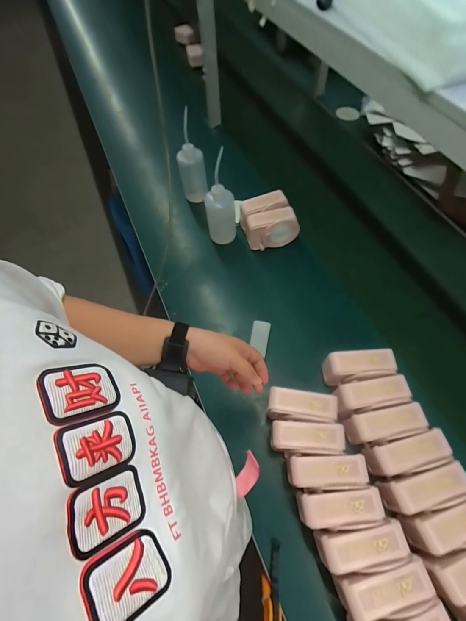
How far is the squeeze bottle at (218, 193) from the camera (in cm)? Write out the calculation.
Opposite edges: (219, 149), (234, 239)
Actual size ≈ 23.5 cm
Size in pixels = √((234 − 219)² + (239 − 149)²) = 91 px
Focal length ≈ 310 px
Distance from the camera = focal length × actual size / size in pixels = 310 × 23.5 / 91 = 80.1 cm
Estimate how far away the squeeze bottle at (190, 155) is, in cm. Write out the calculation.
Opposite edges: (184, 108), (204, 198)
Actual size ≈ 26.6 cm
Size in pixels = √((204 − 184)² + (198 − 108)²) = 92 px
Distance from the camera = focal length × actual size / size in pixels = 310 × 26.6 / 92 = 89.6 cm
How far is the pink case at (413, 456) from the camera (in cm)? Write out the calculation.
Opposite edges: (368, 467), (448, 443)
Actual size ≈ 14.8 cm
Size in pixels = √((448 − 368)² + (467 − 443)²) = 84 px
Distance from the camera = focal length × actual size / size in pixels = 310 × 14.8 / 84 = 54.6 cm
